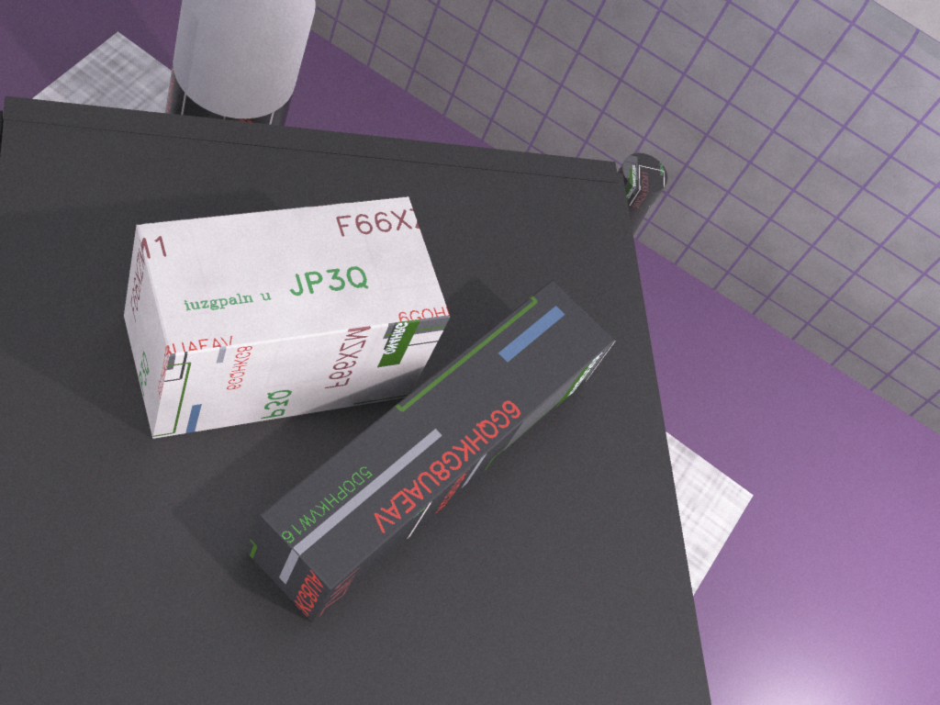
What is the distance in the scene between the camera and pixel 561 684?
24.31 inches

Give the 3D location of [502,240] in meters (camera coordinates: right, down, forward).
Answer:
(0.017, -0.058, 0.728)

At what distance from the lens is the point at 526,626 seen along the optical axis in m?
0.626

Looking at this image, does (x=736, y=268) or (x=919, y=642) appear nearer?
(x=919, y=642)

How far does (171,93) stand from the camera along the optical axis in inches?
39.99

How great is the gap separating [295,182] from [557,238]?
0.457ft

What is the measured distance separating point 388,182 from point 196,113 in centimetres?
32.1

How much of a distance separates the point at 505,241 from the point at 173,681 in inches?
11.14

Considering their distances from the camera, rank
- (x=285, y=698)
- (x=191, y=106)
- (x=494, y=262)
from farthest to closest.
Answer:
(x=191, y=106)
(x=494, y=262)
(x=285, y=698)

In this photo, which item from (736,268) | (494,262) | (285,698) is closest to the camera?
(285,698)

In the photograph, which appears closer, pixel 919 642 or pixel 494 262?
pixel 494 262

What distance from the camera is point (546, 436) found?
678 mm

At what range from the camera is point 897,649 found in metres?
1.114

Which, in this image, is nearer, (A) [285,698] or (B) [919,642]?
(A) [285,698]

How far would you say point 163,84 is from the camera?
1184 mm

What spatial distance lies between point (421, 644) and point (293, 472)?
0.096m

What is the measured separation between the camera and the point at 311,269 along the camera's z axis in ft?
1.955

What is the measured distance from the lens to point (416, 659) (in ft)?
1.984

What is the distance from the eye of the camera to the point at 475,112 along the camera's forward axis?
1447mm

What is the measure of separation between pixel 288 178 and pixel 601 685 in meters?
0.291

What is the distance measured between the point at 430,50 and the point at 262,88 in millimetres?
472

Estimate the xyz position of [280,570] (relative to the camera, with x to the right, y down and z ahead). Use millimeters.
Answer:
(-79, 91, 591)

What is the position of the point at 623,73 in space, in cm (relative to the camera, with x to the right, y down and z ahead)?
(14.3, -25.9, 131.3)
